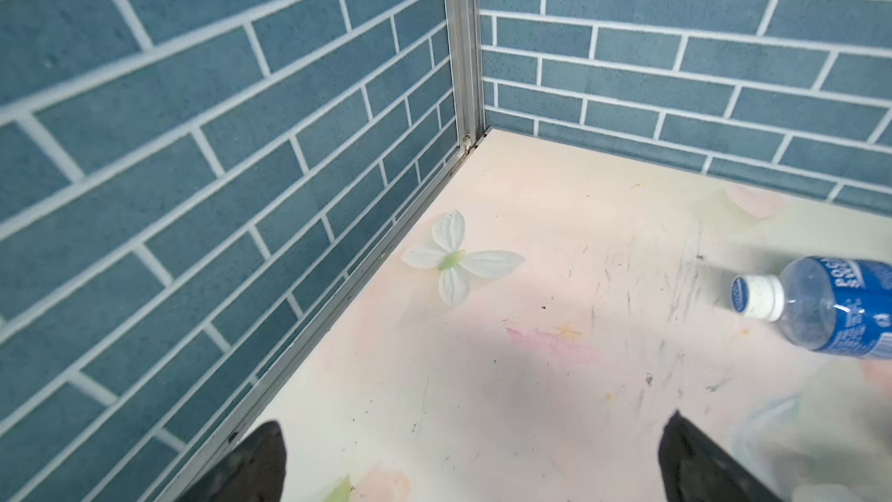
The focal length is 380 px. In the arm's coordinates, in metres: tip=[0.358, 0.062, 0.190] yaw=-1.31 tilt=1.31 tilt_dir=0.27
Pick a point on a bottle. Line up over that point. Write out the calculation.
Bottle: at (857, 308)
Spot straight below the gripper: below the picture
Offset right in the picture ~ 0.255 m
Offset up in the picture ~ 0.109 m
Picture right, in the arm's axes = (cos(yaw), sin(yaw)) = (cos(-1.31), sin(-1.31)) = (0.258, -0.966)
Picture up, in the arm's axes = (-sin(yaw), cos(yaw)) = (0.966, 0.258)
Move = offset right * picture right + offset up * picture up = 0.255 * (0.258, -0.966) + 0.109 * (0.966, 0.258) = (0.171, -0.218) m
New position = tip + move = (0.358, 0.062) + (0.171, -0.218) = (0.529, -0.156) m
Length of the move = sqrt(0.171**2 + (-0.218)**2) = 0.277 m
Lined up to begin with (within 0.02 m)? 0.277 >= 0.02, so no
